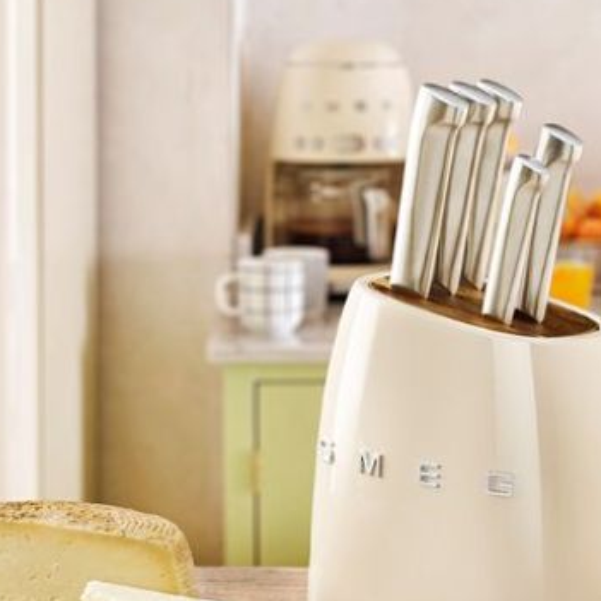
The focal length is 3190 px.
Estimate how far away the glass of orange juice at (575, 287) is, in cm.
381.4
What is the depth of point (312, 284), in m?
3.86
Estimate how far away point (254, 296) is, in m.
3.64
